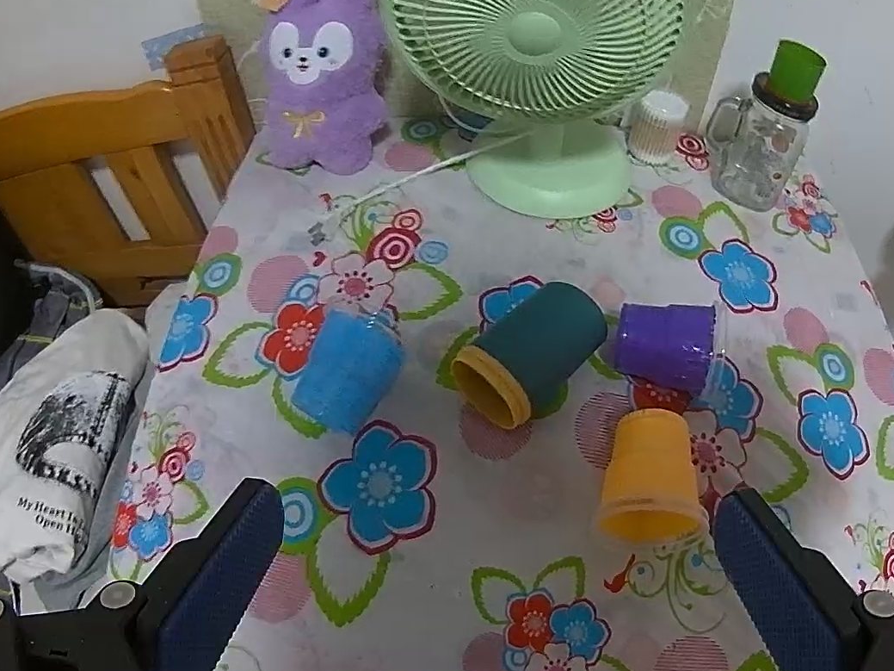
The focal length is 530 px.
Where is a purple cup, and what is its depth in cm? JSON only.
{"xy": [660, 344], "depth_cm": 37.7}
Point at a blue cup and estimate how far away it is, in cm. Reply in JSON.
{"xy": [354, 363], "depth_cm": 35.9}
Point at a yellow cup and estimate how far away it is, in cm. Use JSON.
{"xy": [650, 504], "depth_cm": 29.4}
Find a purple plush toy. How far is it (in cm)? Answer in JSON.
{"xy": [325, 111], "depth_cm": 48.8}
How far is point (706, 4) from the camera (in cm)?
47.7
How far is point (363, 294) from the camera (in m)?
0.46
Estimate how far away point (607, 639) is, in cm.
30.9
